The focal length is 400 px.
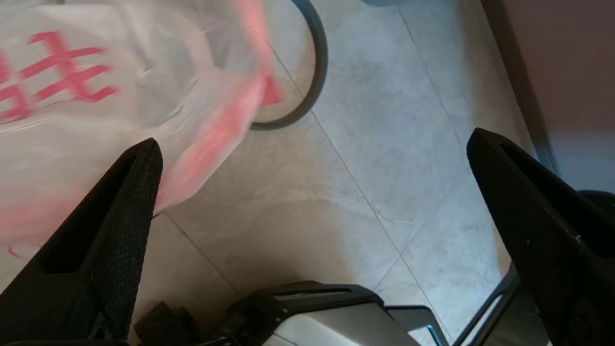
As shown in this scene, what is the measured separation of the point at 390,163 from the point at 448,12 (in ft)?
1.224

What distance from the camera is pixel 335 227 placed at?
30.61 inches

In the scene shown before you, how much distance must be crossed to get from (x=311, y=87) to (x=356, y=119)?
0.394 feet

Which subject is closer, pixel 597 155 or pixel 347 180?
pixel 347 180

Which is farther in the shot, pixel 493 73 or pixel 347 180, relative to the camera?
pixel 493 73

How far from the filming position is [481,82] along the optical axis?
0.998 m

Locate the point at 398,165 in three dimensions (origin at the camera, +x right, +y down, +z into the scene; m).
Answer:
(0.186, -0.017, 0.860)

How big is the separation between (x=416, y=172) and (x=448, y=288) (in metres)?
0.307

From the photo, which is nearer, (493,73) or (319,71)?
(319,71)

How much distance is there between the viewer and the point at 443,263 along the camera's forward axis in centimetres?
97.3

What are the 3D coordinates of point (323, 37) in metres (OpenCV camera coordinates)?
(0.026, -0.238, 0.710)

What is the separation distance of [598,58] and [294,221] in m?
0.741

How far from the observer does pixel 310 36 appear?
2.319 feet

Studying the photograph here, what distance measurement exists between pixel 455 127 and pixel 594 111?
322 millimetres

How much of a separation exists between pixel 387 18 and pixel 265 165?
0.394 meters

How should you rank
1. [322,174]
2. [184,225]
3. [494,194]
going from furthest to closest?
[322,174] > [184,225] > [494,194]

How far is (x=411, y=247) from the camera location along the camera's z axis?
2.966 feet

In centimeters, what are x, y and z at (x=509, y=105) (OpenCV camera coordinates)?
(51.7, -17.4, 107.1)

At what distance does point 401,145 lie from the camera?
2.823 feet

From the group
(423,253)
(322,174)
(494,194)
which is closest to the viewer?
(494,194)

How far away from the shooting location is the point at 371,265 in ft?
2.760

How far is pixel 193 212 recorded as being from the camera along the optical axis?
61.5 centimetres

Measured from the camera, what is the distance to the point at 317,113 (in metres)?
0.732
